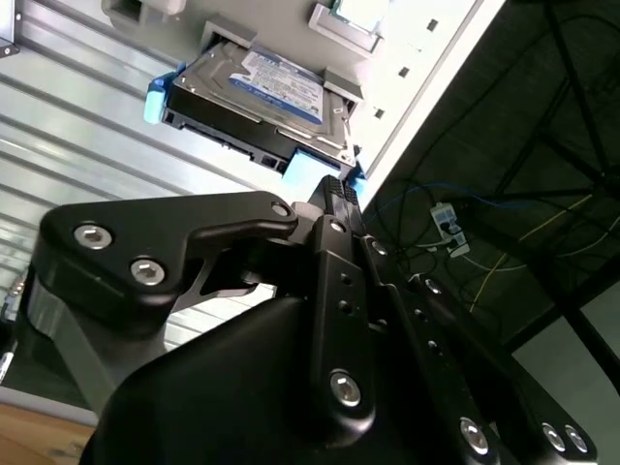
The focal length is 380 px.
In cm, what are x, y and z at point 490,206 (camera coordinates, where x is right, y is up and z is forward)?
(64.0, 8.4, 134.1)

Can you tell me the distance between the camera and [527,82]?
1.112m

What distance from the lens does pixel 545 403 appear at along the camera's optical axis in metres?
0.091

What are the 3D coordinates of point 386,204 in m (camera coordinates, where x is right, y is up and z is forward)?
(0.275, 0.092, 1.364)

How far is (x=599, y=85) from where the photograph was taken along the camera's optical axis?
111.1 centimetres

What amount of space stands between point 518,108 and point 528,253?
55.0 centimetres

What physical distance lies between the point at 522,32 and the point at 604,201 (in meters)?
0.691

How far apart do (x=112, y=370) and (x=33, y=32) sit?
36.8 centimetres

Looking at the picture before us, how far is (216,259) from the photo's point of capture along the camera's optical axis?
10.2cm

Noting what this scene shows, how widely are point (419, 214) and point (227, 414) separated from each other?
1386mm

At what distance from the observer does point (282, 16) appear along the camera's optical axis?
0.974 ft

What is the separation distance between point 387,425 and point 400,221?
137.0 centimetres

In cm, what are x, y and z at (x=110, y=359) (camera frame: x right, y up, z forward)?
(-3.4, -2.2, 6.6)

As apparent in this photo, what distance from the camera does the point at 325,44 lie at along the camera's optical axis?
1.004ft

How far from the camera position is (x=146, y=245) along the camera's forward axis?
77mm

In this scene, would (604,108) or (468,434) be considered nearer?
(468,434)

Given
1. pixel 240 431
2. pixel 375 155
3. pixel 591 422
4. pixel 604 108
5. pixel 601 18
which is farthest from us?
pixel 591 422

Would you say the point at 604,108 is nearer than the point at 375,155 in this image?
No

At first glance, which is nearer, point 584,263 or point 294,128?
point 294,128

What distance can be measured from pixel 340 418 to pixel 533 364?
1.967 m

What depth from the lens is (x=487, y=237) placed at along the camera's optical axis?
53.82 inches

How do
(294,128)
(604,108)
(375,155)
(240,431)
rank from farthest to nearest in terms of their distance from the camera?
(604,108), (375,155), (294,128), (240,431)

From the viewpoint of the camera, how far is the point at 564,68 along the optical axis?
1088 millimetres
